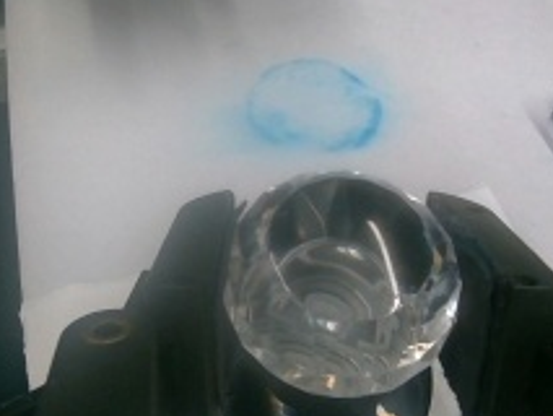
Query: Camera distance of the surface at 393,50, in cm? Just the number.
Result: 22.3
Query: Of the surface at 367,84 and the surface at 328,279, which lies nearer to the camera?
Result: surface at 328,279
Query: How far does the surface at 437,89 lie from the point of view of this shot, in cm? Just the number.
Result: 21.1
Query: How far into the scene is the surface at 362,89, counting from the camera, in cm? Just the number.
Result: 21.1
Query: Depth to the surface at 369,115, please. Answer in cm. Just the number.
Result: 20.4
Query: How far back from the lens is the surface at 268,248, in cm? Just the number.
Result: 8.2
Query: Any idea how far the surface at 362,89 is from the surface at 268,248, in cm? Just the number.
Result: 14.2
